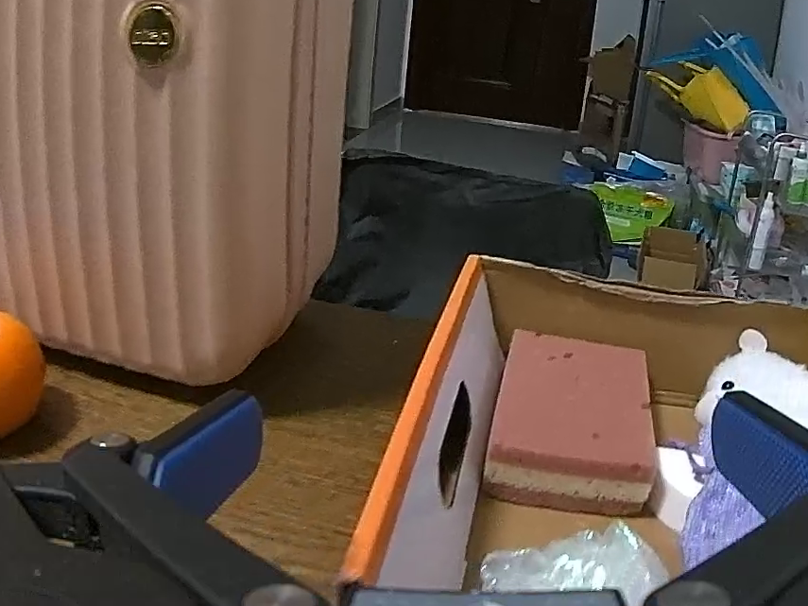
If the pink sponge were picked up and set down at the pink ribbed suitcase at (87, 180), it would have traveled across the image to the left.
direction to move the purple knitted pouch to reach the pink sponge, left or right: left
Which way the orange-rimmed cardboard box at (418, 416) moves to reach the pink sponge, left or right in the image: right.
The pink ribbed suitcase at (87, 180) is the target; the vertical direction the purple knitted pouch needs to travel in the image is up.
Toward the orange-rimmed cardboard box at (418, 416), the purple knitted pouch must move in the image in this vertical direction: up.
